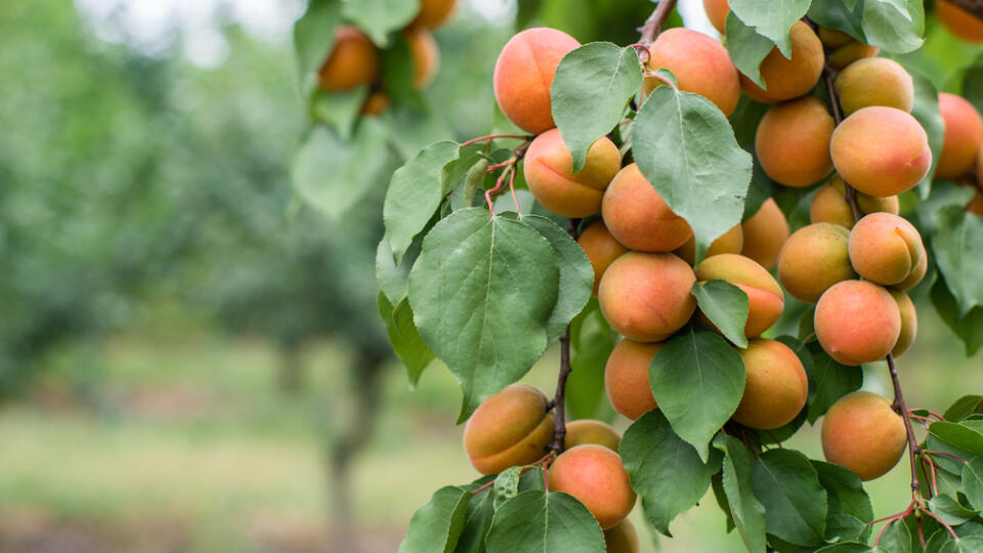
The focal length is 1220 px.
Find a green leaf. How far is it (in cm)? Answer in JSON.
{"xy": [483, 298], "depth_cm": 52.5}
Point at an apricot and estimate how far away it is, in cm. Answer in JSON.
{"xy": [529, 76], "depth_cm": 58.4}
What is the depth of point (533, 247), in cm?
52.6
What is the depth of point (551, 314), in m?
0.53
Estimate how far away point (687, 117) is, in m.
0.52
